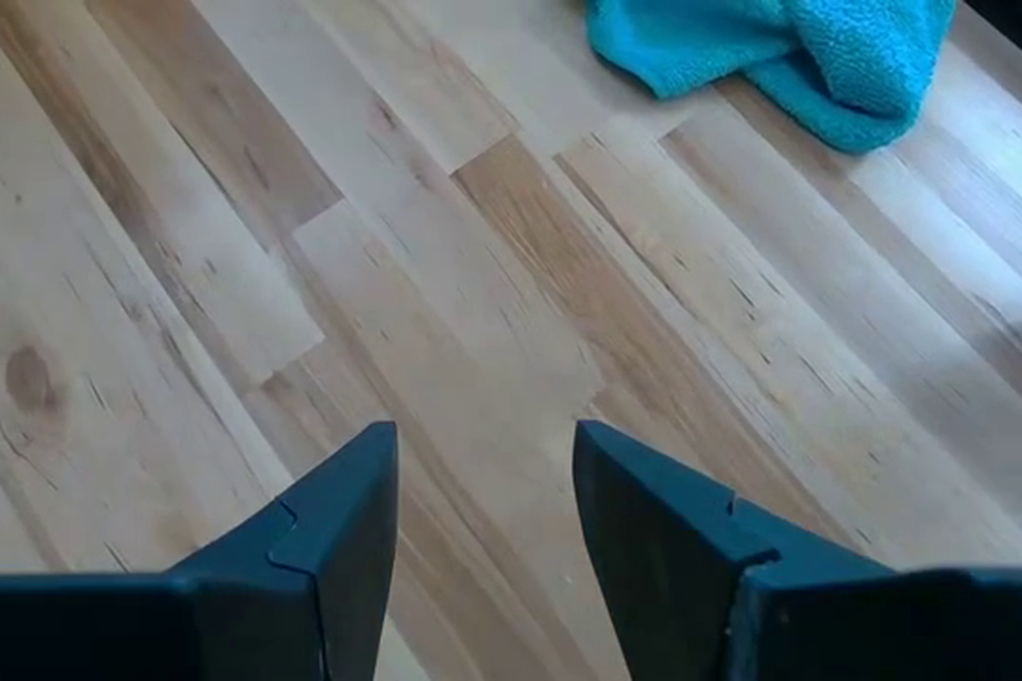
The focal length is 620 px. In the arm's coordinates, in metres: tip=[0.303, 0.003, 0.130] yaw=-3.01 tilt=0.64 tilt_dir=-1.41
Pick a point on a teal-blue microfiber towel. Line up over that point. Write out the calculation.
Teal-blue microfiber towel: pixel (835, 55)
Spot straight below the gripper: (470, 486)
Gap right in the picture ≈ 0.166 m
Gap up in the picture ≈ 0.189 m
Picture right, in the arm's axes = (cos(yaw), sin(yaw)) = (cos(-3.01), sin(-3.01)) = (-0.991, -0.131)
Picture up, in the arm's axes = (-sin(yaw), cos(yaw)) = (0.131, -0.991)
Move = gap right * picture right + gap up * picture up = 0.166 * (-0.991, -0.131) + 0.189 * (0.131, -0.991) = (-0.140, -0.209) m
New position = tip + move = (0.303, 0.003) + (-0.140, -0.209) = (0.163, -0.206) m
Distance to move = sqrt((-0.140)^2 + (-0.209)^2) = 0.252 m
Lined up already (within 0.02 m)? 0.252 >= 0.02, so no
